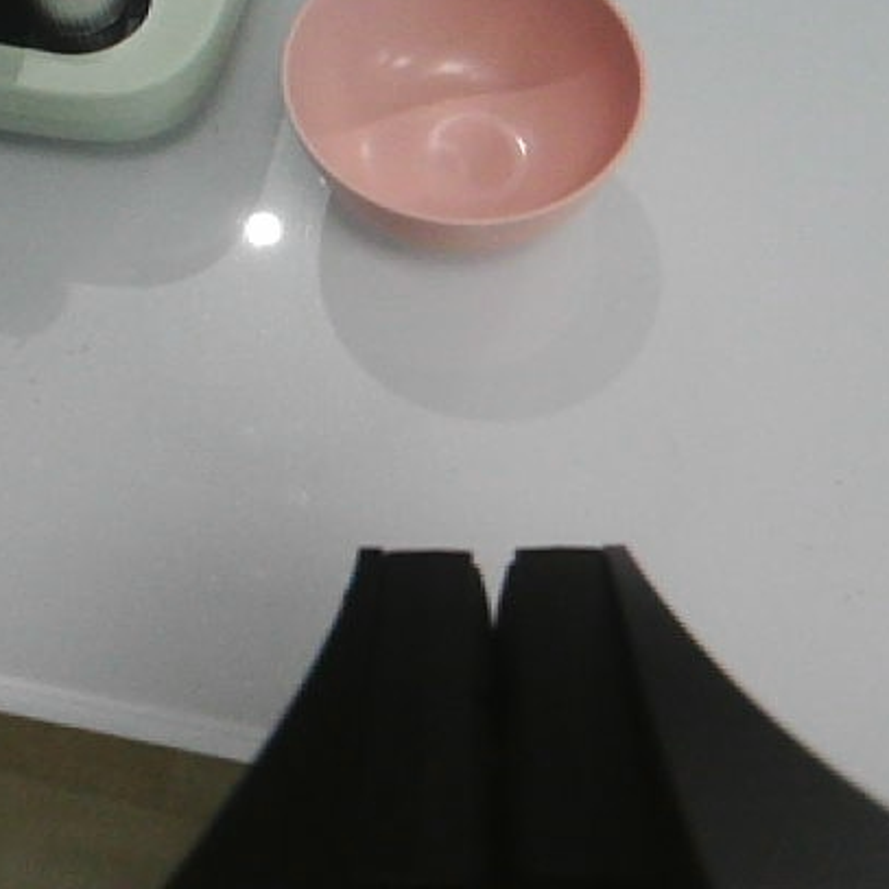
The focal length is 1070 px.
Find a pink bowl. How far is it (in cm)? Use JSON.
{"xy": [464, 86], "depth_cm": 45.3}
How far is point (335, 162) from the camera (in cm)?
40.9
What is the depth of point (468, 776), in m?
0.08
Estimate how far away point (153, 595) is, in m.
0.36
